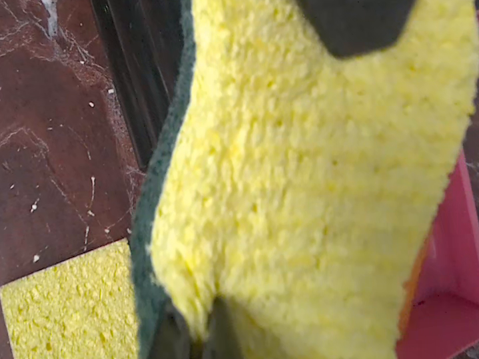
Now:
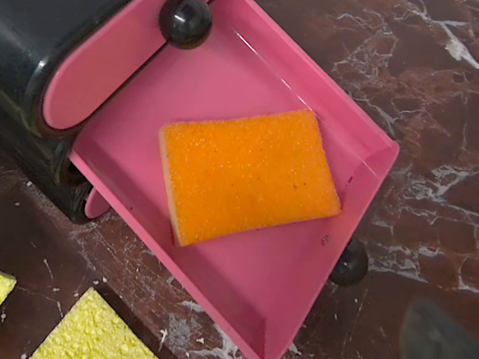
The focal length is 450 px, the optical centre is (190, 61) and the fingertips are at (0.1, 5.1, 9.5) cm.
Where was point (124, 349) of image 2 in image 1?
[129, 319]
